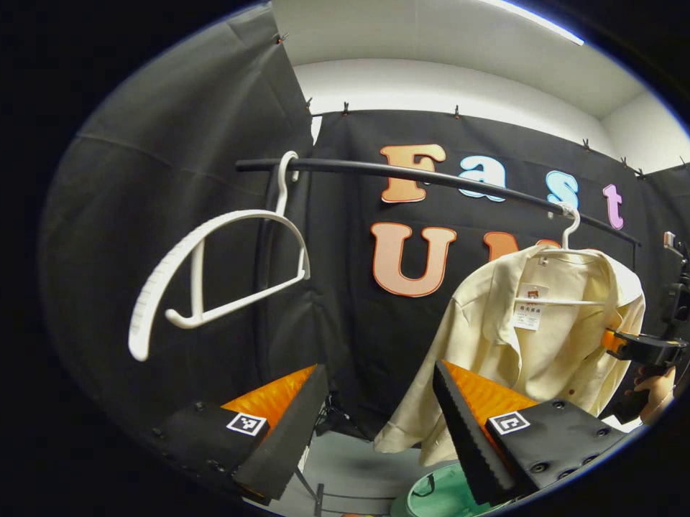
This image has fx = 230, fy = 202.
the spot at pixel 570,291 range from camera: 0.245 m
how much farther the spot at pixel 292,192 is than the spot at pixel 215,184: 0.435 m
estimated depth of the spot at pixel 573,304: 0.234 m
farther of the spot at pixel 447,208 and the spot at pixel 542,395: The spot at pixel 447,208
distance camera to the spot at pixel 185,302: 0.441 m
